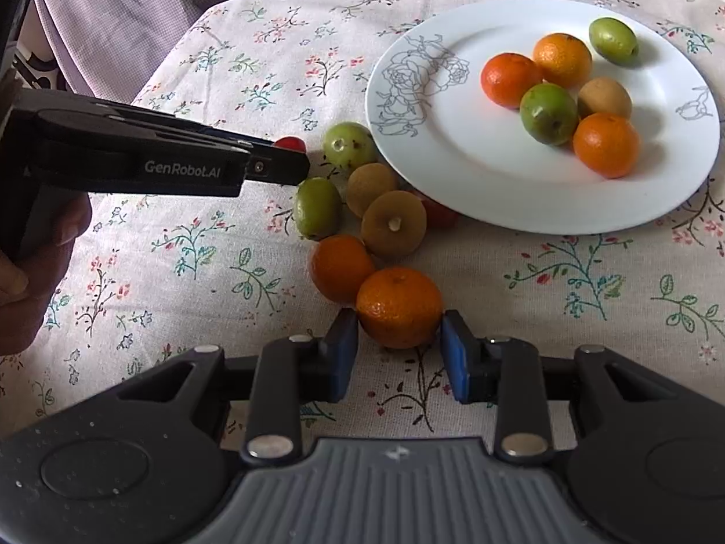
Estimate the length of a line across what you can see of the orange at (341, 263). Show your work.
Actual size ≈ 2.8 cm
Opposite edges: (322, 293), (358, 239)
Size in pixels = √((358 - 322)² + (293 - 239)²) = 65 px
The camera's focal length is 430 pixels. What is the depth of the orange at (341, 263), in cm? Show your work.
Distance from the camera = focal length · actual size / size in pixels = 430 · 2.8 / 65 = 18.5 cm
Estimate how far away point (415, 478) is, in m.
0.051
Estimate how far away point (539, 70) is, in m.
0.217
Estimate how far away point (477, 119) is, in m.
0.231
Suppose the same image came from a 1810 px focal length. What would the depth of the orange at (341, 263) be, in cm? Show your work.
Distance from the camera = focal length · actual size / size in pixels = 1810 · 2.8 / 65 = 78.0 cm
